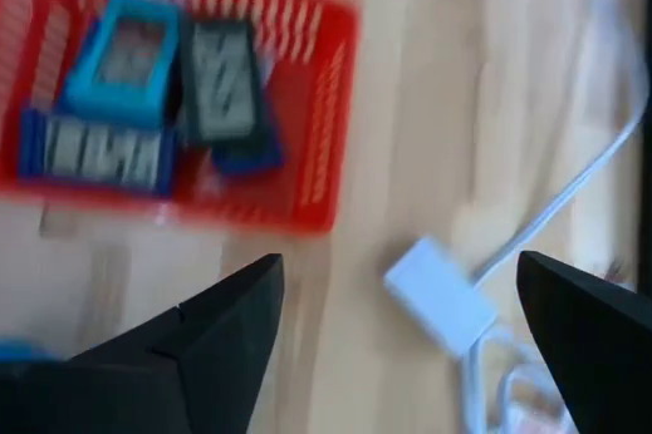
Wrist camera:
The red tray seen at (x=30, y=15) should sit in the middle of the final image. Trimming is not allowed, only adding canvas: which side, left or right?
Left.
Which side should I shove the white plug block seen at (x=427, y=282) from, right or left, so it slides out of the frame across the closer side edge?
Left.
